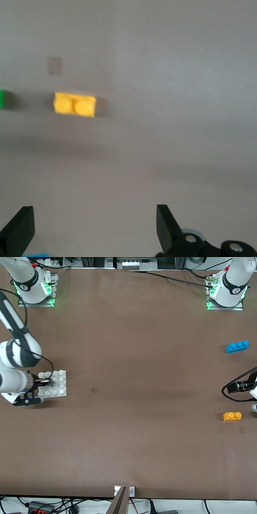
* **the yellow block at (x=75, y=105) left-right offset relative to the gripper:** Left by 0.044 m.
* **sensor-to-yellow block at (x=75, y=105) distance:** 0.327 m.
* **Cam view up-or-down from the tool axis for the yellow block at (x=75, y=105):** Up.
